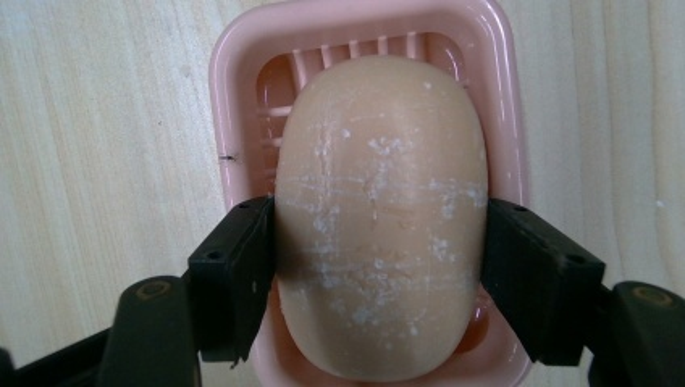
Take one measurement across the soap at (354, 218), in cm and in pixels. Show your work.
Actual size: about 5.0 cm
Edge pixels: (277, 218), (485, 218)
Size in the image = 485 - 277 = 208 px
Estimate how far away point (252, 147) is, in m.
0.10
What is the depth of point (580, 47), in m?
0.12
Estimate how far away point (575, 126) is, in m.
0.13
